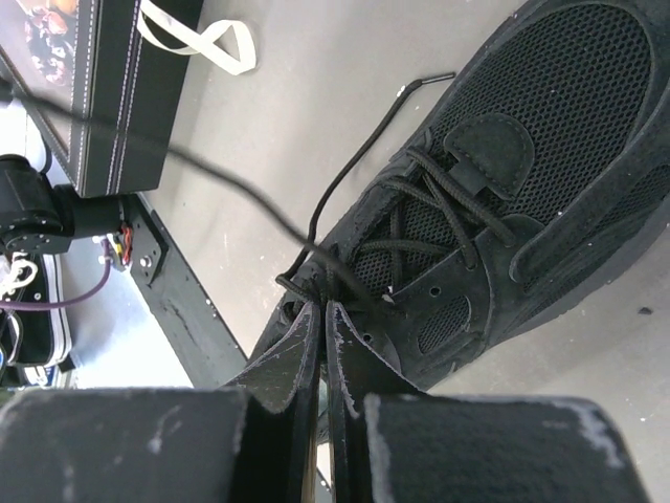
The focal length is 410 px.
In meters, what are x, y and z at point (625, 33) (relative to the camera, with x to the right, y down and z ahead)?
(0.083, -0.063, 0.116)

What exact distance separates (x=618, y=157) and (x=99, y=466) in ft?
0.493

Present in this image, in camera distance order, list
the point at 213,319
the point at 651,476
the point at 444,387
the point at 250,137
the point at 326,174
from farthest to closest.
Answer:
1. the point at 213,319
2. the point at 250,137
3. the point at 326,174
4. the point at 444,387
5. the point at 651,476

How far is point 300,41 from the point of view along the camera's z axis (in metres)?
0.270

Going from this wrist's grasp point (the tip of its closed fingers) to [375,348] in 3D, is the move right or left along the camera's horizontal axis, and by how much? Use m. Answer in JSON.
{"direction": "right", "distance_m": 0.019}

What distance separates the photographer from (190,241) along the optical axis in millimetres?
418

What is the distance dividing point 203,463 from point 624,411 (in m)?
0.228

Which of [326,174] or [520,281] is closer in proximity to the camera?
[520,281]

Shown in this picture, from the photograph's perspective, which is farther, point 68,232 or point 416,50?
point 68,232

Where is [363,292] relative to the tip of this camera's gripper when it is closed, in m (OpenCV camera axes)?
(0.014, -0.006, 0.003)

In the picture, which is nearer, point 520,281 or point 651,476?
point 520,281

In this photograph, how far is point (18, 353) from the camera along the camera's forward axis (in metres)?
0.607

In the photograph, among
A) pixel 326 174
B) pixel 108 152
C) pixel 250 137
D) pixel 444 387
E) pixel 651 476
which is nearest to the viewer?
pixel 651 476

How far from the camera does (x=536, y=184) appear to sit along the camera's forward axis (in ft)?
0.433

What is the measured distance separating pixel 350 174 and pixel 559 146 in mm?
154

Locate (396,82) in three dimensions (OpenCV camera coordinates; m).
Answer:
(0.035, -0.098, 0.232)

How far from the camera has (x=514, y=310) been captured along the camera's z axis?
6.33 inches

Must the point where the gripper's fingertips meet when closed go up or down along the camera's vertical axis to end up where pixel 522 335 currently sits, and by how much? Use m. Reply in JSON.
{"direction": "down", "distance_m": 0.023}

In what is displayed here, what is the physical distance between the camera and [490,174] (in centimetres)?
13.7

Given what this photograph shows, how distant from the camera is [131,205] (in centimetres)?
47.0

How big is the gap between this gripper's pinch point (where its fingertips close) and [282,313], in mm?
34

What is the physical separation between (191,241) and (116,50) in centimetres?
18.0

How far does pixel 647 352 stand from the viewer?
182 mm

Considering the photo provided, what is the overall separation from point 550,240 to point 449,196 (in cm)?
3.8

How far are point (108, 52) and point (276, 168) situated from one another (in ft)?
0.501

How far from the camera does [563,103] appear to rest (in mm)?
125

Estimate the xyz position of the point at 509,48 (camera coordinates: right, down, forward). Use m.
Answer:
(0.058, -0.069, 0.136)
